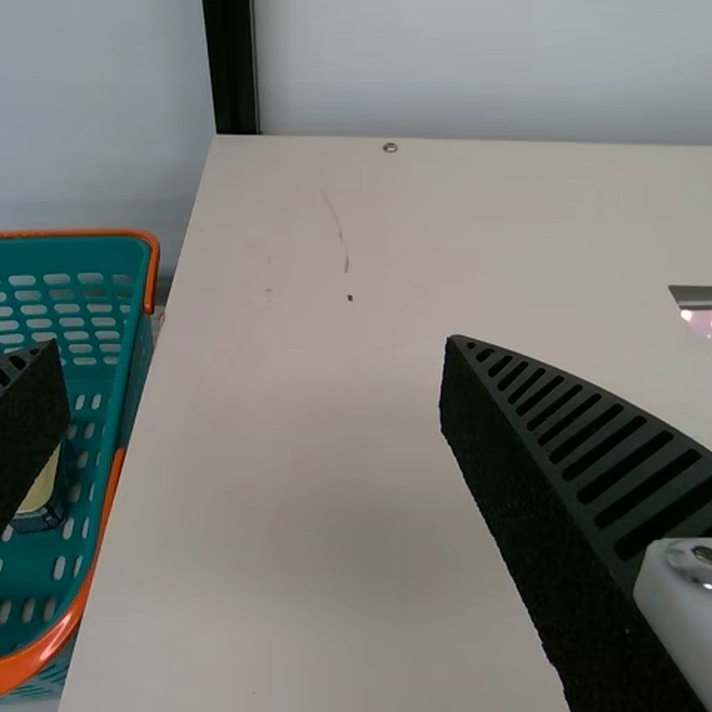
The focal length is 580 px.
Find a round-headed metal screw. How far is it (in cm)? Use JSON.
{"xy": [702, 562], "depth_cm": 6.3}
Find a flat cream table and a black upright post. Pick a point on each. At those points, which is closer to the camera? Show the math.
Flat cream table: pixel (291, 473), depth: about 31.5 cm
Black upright post: pixel (232, 66), depth: about 51.4 cm
Comparison: 31.5 < 51.4
Closer: flat cream table
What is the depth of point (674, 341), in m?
0.38
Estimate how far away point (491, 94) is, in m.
0.56
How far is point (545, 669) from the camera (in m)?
0.25
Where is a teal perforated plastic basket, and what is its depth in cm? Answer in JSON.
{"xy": [97, 358], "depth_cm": 63.8}
